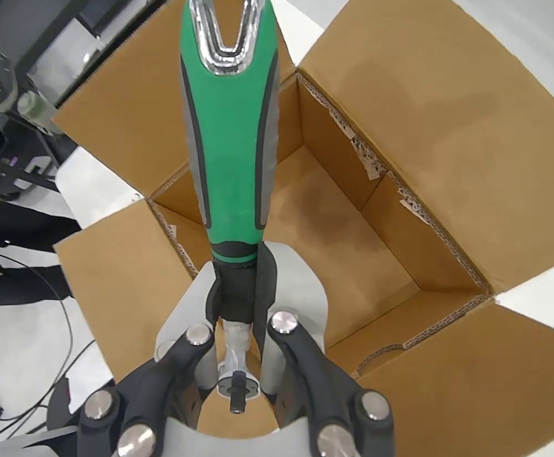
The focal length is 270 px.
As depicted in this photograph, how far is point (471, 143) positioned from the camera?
0.248 metres

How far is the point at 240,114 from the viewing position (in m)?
0.080

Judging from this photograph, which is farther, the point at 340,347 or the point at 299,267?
the point at 340,347

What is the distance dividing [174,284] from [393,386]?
0.752 ft

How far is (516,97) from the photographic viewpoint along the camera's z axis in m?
0.230

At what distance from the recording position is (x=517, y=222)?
239mm

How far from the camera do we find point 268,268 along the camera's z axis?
4.16 inches

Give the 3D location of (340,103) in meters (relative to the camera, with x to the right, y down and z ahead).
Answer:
(0.064, -0.129, 0.296)

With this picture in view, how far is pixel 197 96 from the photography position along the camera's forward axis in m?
0.078

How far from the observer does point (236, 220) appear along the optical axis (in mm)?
99

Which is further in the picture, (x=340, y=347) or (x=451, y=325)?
(x=340, y=347)

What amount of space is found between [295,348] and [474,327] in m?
0.231

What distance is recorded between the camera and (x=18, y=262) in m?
1.164

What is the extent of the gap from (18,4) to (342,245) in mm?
882

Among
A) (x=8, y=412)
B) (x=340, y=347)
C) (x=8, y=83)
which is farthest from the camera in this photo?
(x=8, y=412)

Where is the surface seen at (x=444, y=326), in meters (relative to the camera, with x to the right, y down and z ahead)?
(0.154, 0.092, 0.253)

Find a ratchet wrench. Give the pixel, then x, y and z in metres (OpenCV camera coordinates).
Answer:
[231, 141], at (-0.015, -0.026, 0.084)

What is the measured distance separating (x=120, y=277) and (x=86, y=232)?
7.5 cm
